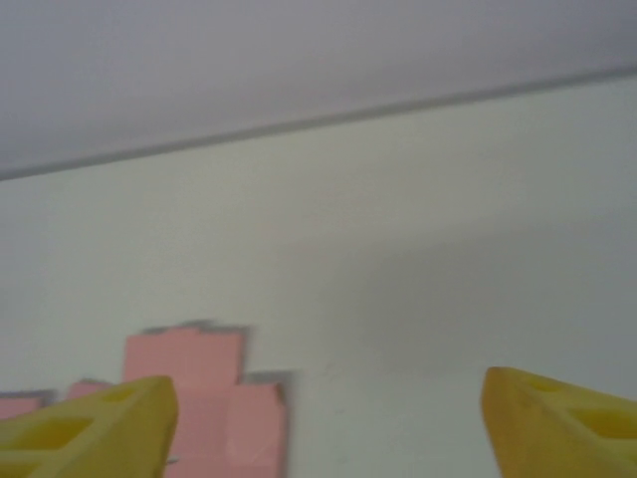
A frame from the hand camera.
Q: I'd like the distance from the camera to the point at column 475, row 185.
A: 13.3 inches
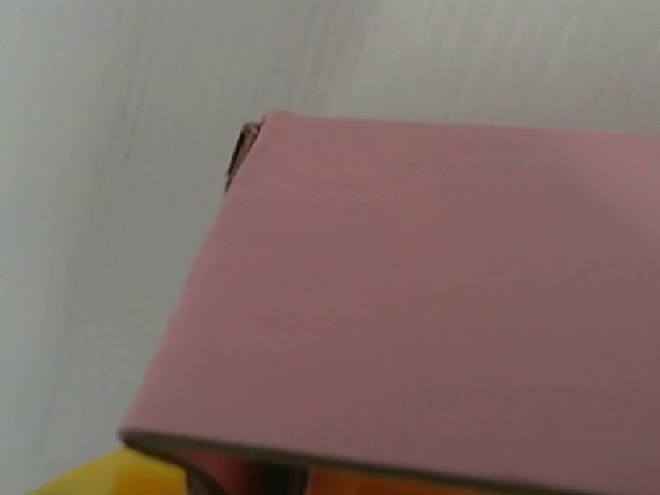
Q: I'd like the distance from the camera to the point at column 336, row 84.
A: 5.4 inches
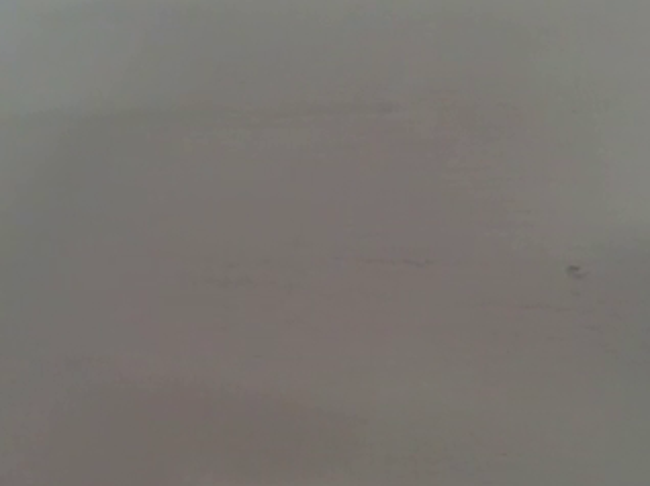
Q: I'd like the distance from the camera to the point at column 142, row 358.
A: 10.8 inches
